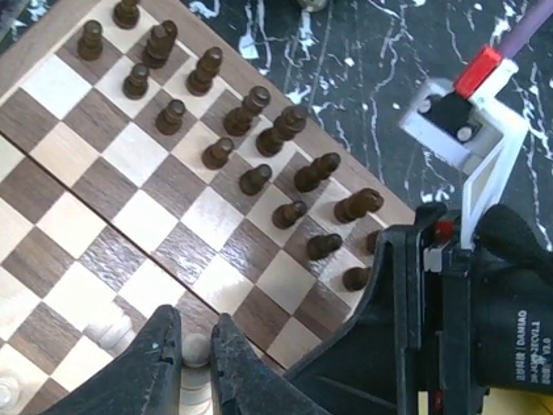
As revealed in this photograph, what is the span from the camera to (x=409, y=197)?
1.438ft

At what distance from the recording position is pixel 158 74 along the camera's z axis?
35.9cm

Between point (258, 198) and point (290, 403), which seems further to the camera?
point (258, 198)

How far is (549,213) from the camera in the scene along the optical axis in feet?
1.590

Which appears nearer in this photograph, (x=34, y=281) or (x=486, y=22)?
(x=34, y=281)

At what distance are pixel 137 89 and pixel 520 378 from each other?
253 mm

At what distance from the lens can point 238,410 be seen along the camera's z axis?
0.081 meters

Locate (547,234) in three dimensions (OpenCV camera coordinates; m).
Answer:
(0.212, 0.023, 0.479)

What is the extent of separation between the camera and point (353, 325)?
0.254 m

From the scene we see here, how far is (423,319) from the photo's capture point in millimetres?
240

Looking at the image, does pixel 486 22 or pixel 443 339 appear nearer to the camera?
pixel 443 339

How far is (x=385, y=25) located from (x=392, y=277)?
0.283 m

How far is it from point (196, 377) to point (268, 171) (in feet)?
0.685

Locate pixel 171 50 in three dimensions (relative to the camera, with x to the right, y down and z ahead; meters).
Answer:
(-0.068, -0.100, 0.365)

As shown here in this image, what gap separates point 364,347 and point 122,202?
0.164 meters

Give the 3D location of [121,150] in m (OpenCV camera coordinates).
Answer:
(-0.094, -0.034, 0.338)

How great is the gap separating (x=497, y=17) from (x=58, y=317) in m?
0.425

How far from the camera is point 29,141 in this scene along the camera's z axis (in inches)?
12.55

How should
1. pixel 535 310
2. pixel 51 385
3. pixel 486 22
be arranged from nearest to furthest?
pixel 535 310, pixel 51 385, pixel 486 22

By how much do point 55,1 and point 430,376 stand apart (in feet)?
1.051

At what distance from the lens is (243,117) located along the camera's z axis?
0.351 m

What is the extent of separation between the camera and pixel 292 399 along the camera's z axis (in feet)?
0.284

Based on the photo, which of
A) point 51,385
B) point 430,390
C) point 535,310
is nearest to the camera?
point 535,310
